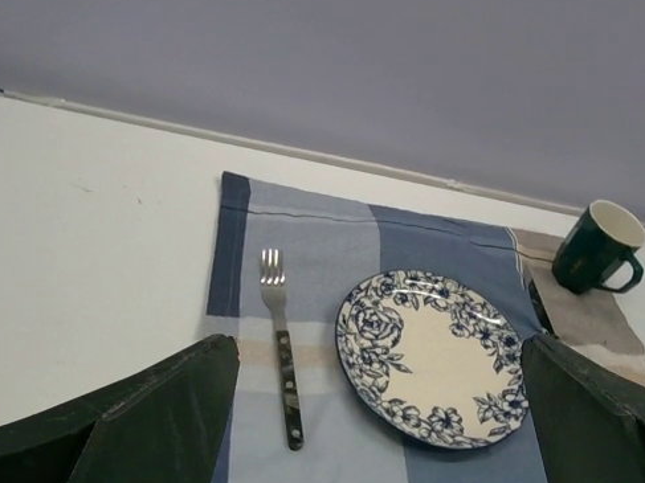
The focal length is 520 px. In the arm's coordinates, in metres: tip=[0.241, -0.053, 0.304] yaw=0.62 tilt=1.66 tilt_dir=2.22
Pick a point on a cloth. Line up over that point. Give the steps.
Cloth: at (359, 478)
Going straight down, the gripper lands: below the picture
Offset right in the picture ≈ 0.072 m
Offset up in the picture ≈ 0.094 m
Picture right, in the arm's axes = (cos(yaw), sin(yaw)) = (cos(0.62), sin(0.62)) = (0.814, 0.581)
Picture up, in the arm's axes = (-sin(yaw), cos(yaw)) = (-0.581, 0.814)
Move = offset right * picture right + offset up * picture up = 0.072 * (0.814, 0.581) + 0.094 * (-0.581, 0.814) = (0.004, 0.118) m
New position = tip + move = (0.241, -0.053) + (0.004, 0.118) = (0.245, 0.065) m
Distance to move = sqrt(0.004^2 + 0.118^2) = 0.118 m
Lined up before moving (within 0.02 m)? 0.118 >= 0.02, so no
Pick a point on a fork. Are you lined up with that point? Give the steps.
Fork: at (273, 277)
Going straight down, the gripper lands: below the picture
Offset right in the picture ≈ -0.033 m
Offset up in the picture ≈ 0.290 m
Picture right, in the arm's axes = (cos(yaw), sin(yaw)) = (cos(0.62), sin(0.62)) = (0.814, 0.581)
Picture up, in the arm's axes = (-sin(yaw), cos(yaw)) = (-0.581, 0.814)
Move = offset right * picture right + offset up * picture up = -0.033 * (0.814, 0.581) + 0.290 * (-0.581, 0.814) = (-0.195, 0.217) m
New position = tip + move = (0.241, -0.053) + (-0.195, 0.217) = (0.046, 0.164) m
Distance to move = sqrt((-0.195)^2 + 0.217^2) = 0.292 m
Lined up (within 0.02 m)? 0.292 >= 0.02, so no
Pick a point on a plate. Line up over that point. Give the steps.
Plate: at (429, 352)
Going straight down, the gripper lands: below the picture
Offset right in the picture ≈ 0.139 m
Offset up in the picture ≈ 0.235 m
Picture right, in the arm's axes = (cos(yaw), sin(yaw)) = (cos(0.62), sin(0.62)) = (0.814, 0.581)
Picture up, in the arm's axes = (-sin(yaw), cos(yaw)) = (-0.581, 0.814)
Move = offset right * picture right + offset up * picture up = 0.139 * (0.814, 0.581) + 0.235 * (-0.581, 0.814) = (-0.023, 0.272) m
New position = tip + move = (0.241, -0.053) + (-0.023, 0.272) = (0.218, 0.219) m
Distance to move = sqrt((-0.023)^2 + 0.272^2) = 0.273 m
Lined up before moving (within 0.02 m)? 0.273 >= 0.02, so no
